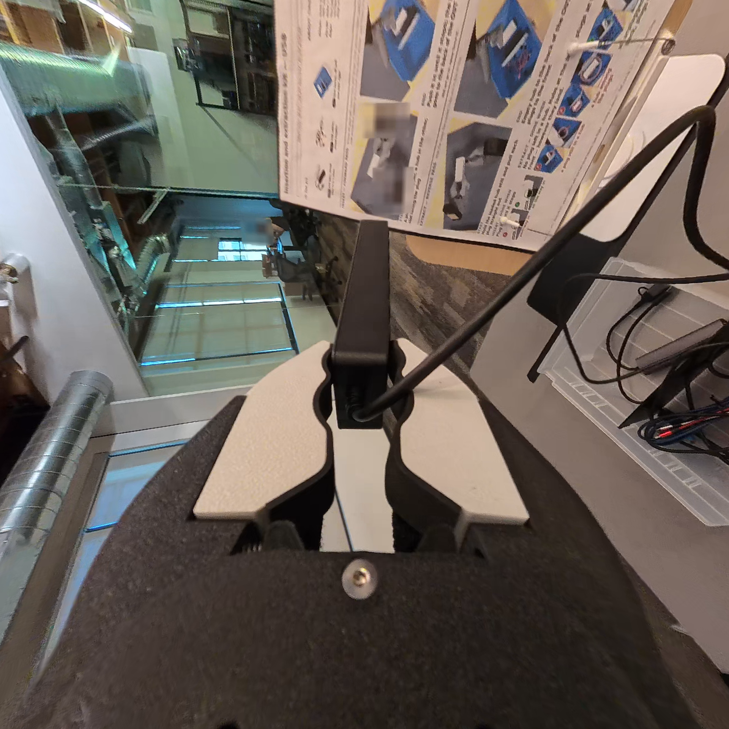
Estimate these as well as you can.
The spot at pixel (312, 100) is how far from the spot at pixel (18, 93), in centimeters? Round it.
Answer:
370 cm
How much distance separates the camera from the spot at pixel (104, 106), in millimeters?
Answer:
3918 mm
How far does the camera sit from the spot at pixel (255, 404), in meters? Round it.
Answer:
0.09 m
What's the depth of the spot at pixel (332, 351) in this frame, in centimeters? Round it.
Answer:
12 cm
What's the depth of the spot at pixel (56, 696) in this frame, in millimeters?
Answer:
40 mm
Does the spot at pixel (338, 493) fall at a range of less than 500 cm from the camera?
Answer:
yep
